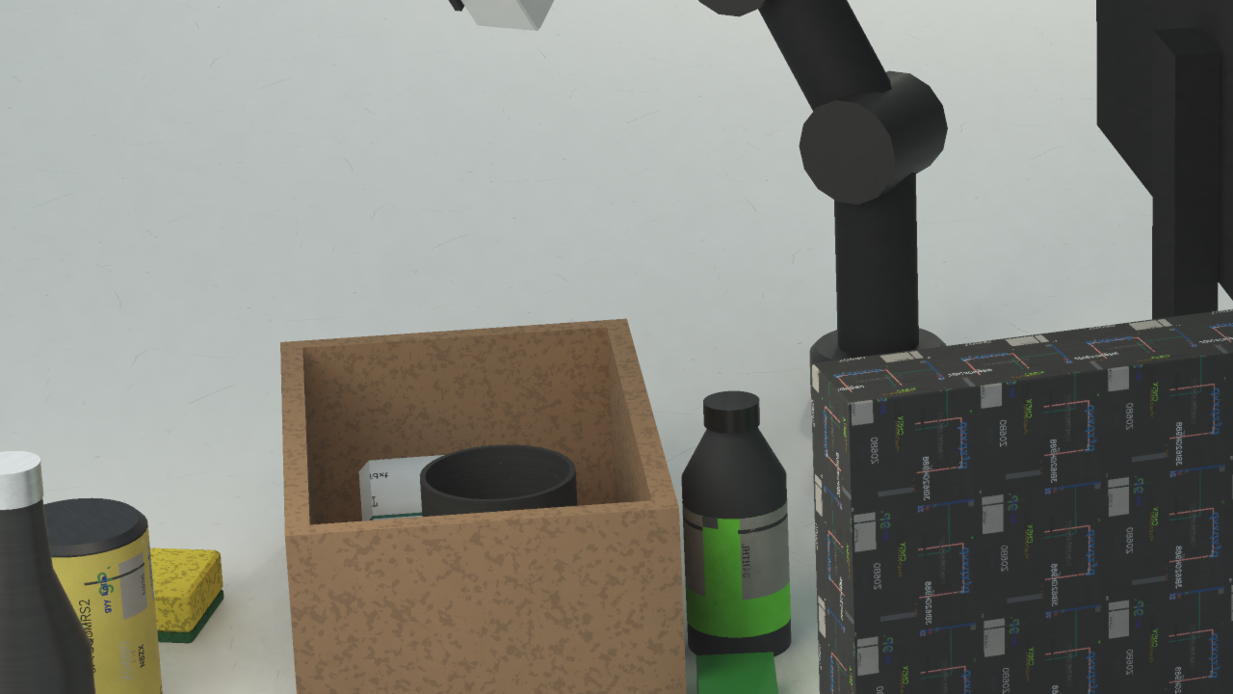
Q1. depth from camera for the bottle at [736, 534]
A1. 2.14 meters

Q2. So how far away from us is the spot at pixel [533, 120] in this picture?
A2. 3.17 meters

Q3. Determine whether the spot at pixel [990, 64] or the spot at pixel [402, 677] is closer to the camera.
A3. the spot at pixel [402, 677]

